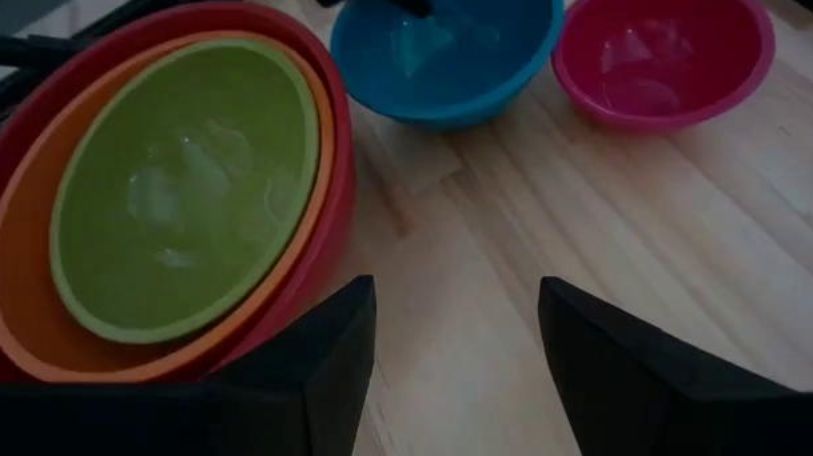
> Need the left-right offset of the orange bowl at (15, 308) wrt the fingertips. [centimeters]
Left: 22.8 centimetres
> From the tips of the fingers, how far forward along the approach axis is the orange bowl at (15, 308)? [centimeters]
10.4 centimetres
